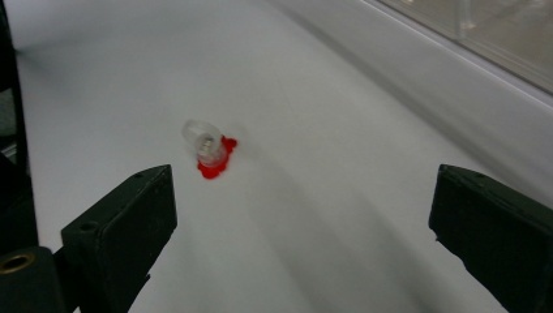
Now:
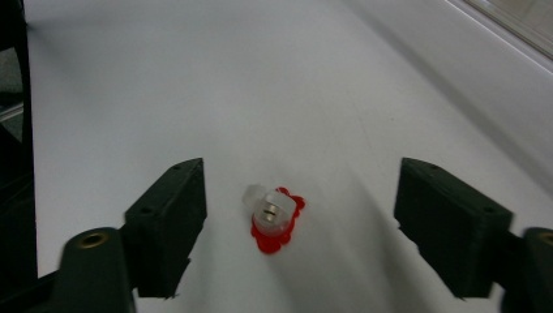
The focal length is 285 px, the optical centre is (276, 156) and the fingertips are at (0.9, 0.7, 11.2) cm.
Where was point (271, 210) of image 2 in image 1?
[207, 144]
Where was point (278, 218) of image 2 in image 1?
[212, 148]
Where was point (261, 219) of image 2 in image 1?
[200, 150]
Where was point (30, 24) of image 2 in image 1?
[19, 49]
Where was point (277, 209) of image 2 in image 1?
[211, 142]
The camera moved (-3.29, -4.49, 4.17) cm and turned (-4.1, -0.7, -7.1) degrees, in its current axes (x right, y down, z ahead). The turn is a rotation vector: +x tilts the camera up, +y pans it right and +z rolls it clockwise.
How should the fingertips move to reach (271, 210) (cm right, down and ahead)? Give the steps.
Match in image 1: (207, 144)
Lens distortion: small
Without the rotation = (207, 144) rotated by (4.1, 0.7, 7.1) degrees = (214, 115)
Disparity in y = 115 - 210 = -95 px
Pixels from centre = 115 - 156 = -41 px
Depth = (focal length * move down - pixels from centre * move ahead) / disparity = (285 * (-4.49) - (-41) * 4.17) / (-95) = (-1279.65 - (-170.97)) / (-95) = -1108.68 / (-95) = 11.7 cm
Right of the camera = (x - centre x) * depth / focal length = (271 - 276) * 11.7 / 285 = -0.2 cm
Down from the camera = (y - centre y) * depth / focal length = (210 - 156) * 11.7 / 285 = 2.2 cm
From the fingertips = (right, down, depth) - fingertips = (-0.2, 2.2, 11.7) - (0.9, 0.7, 11.2) = (-1.1, 1.5, 0.5) cm
Between the fingers? maybe
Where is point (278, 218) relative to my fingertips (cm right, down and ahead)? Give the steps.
Match in image 1: (212, 148)
Lens distortion: small
Without the rotation = (212, 148) rotated by (4.1, 0.7, 7.1) degrees = (218, 120)
Disparity in y = 120 - 218 = -98 px
Pixels from centre = 120 - 156 = -36 px
Depth = (focal length * move down - pixels from centre * move ahead) / disparity = (285 * (-4.49) - (-36) * 4.17) / (-98) = (-1279.65 - (-150.12)) / (-98) = -1129.53 / (-98) = 11.5 cm
Right of the camera = (x - centre x) * depth / focal length = (278 - 276) * 11.5 / 285 = 0.1 cm
Down from the camera = (y - centre y) * depth / focal length = (218 - 156) * 11.5 / 285 = 2.5 cm
From the fingertips = (right, down, depth) - fingertips = (0.1, 2.5, 11.5) - (0.9, 0.7, 11.2) = (-0.8, 1.8, 0.3) cm
Between the fingers? no
